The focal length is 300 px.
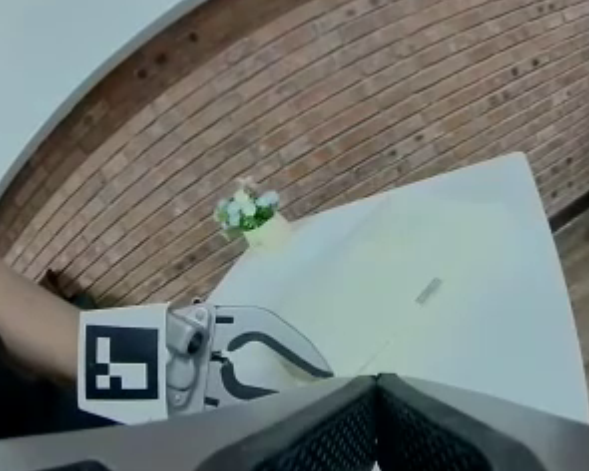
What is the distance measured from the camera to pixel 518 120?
35.52 inches

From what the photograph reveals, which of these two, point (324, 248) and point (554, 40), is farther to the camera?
point (554, 40)

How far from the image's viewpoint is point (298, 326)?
0.51 m

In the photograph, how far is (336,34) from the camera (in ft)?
2.73

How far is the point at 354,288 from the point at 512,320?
26.4 cm

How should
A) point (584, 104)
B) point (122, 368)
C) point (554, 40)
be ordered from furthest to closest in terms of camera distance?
point (584, 104)
point (554, 40)
point (122, 368)

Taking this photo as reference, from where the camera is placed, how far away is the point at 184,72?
895 mm

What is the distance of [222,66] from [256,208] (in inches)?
19.17

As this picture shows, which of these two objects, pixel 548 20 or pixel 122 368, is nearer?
pixel 122 368

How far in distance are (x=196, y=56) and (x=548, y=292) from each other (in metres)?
1.05

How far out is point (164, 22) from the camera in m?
0.76

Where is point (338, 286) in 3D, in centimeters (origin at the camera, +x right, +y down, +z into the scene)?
(7.5, 9.1, 52.9)

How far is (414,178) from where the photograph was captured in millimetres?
1015

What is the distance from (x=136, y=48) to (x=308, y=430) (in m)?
1.08

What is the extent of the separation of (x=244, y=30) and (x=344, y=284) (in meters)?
0.81

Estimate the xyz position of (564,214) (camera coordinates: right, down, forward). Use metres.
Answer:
(1.242, -0.098, 1.051)

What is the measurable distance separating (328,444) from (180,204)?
3.589ft

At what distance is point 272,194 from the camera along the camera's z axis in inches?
31.52

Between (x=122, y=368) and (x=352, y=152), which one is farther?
(x=352, y=152)

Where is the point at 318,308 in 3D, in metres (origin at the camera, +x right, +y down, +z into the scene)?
(0.038, 0.124, 0.512)

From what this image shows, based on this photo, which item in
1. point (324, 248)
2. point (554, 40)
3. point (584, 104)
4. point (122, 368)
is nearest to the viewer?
point (122, 368)

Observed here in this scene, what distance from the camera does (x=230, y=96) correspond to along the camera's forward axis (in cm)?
92.5

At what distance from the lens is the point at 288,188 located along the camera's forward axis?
1045mm
